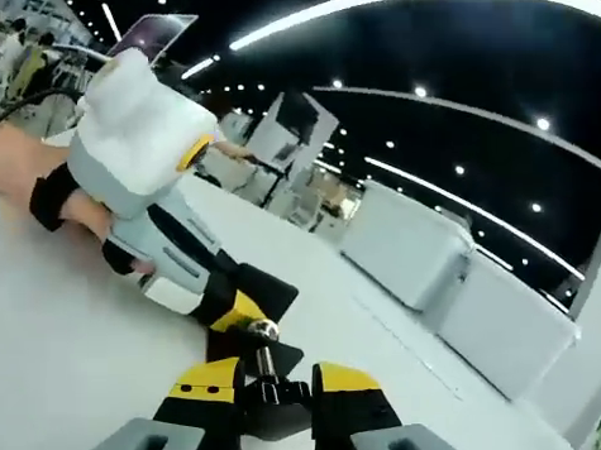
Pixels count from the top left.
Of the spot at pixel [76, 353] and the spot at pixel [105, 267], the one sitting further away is the spot at pixel [105, 267].
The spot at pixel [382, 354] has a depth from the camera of 31cm.
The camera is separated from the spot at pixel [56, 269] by 11cm.
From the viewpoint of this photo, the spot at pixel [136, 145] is 11cm away.
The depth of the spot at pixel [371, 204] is 89cm.
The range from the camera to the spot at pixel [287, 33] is 334cm.
